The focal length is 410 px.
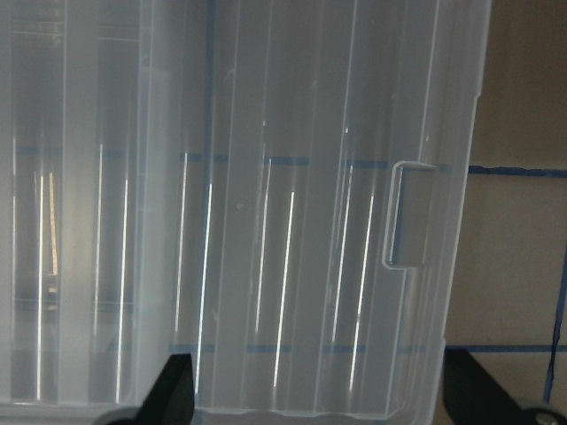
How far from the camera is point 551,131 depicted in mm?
518

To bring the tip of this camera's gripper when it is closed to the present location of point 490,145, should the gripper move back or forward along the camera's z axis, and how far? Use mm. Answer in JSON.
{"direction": "forward", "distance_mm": 354}

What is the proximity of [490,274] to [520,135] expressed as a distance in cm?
18.2

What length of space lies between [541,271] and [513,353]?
0.120 meters

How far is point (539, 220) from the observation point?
535mm

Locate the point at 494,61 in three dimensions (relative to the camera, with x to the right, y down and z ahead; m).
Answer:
(0.256, -0.186, 0.499)

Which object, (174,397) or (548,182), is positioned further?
(548,182)

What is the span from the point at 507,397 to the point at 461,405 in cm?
2.2

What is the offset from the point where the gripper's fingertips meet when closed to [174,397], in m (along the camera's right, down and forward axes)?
(-0.045, -0.002, -0.037)

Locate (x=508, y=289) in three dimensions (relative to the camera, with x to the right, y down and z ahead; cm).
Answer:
(29.9, 10.0, 54.7)

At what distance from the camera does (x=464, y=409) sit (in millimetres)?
129

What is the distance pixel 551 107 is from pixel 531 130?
1.48 inches

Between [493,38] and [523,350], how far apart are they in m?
0.412

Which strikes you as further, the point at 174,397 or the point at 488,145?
the point at 488,145

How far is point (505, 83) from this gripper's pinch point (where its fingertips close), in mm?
482

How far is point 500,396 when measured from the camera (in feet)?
0.374

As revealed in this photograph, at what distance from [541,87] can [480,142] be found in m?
0.102

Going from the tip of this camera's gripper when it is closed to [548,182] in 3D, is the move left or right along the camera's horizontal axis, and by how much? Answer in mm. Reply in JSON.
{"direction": "right", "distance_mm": 328}

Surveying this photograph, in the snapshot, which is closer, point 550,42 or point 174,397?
point 174,397

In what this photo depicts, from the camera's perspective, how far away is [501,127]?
51.2cm

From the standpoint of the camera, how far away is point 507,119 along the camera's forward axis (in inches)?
20.13

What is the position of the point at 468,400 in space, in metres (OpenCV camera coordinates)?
(0.057, 0.058, 0.127)

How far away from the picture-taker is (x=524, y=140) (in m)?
0.517

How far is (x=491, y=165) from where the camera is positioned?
519mm

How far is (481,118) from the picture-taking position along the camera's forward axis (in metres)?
0.508
